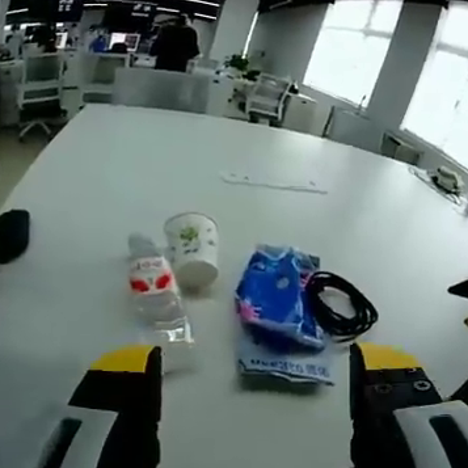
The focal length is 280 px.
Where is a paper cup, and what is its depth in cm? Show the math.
Location: (190, 232)
Endpoints: (188, 212), (201, 287)
Span in pixels = sqrt((201 - 188)^2 + (287 - 212)^2) = 76 px
Physical span: about 9.6 cm
Depth = focal length * physical span / span in pixels = 280 * 9.6 / 76 = 35.4 cm
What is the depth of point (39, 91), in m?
1.833
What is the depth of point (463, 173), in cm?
205.0
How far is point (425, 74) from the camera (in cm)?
228.7
